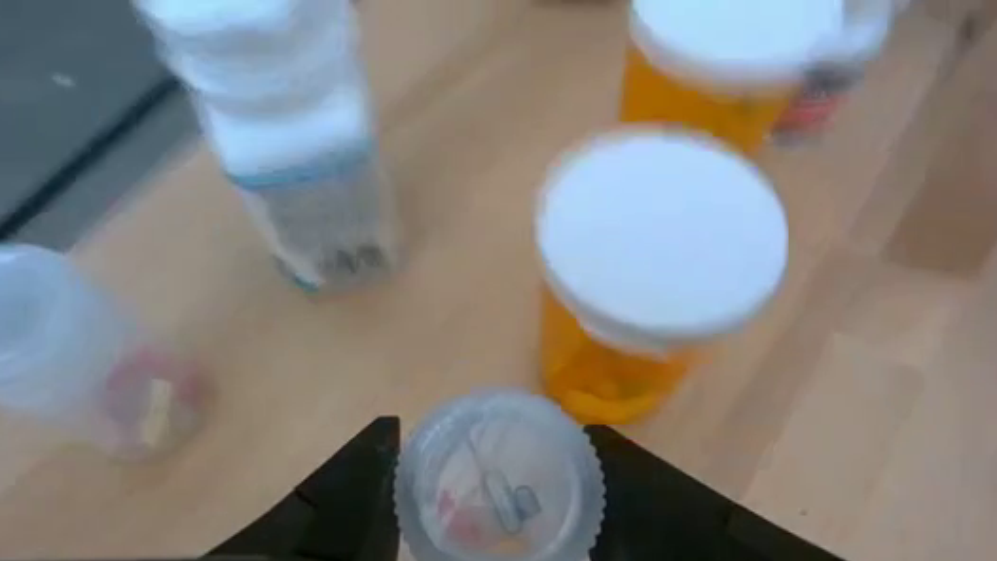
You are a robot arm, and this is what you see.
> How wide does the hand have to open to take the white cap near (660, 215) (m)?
0.045 m.
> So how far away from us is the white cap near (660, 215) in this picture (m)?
0.115 m.
